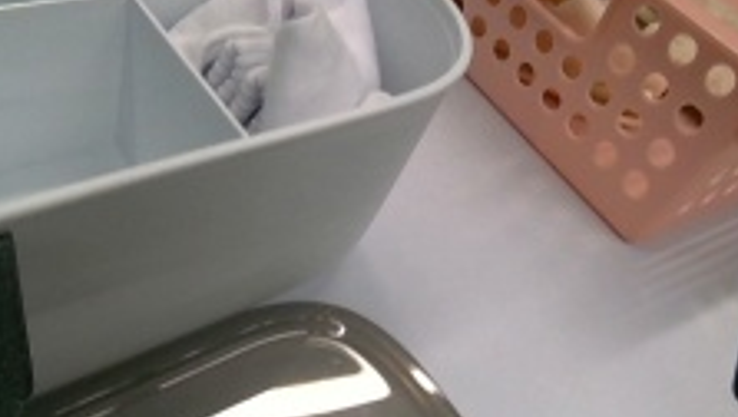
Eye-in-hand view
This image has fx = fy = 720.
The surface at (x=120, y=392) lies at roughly 6.5 in from the camera.
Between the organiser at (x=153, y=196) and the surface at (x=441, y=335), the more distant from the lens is the surface at (x=441, y=335).
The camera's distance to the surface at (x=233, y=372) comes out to 7.0 in.
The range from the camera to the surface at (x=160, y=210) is 5.0 in.
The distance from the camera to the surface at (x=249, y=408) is 6.8 in.
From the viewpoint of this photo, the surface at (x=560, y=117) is 10.9 in away.
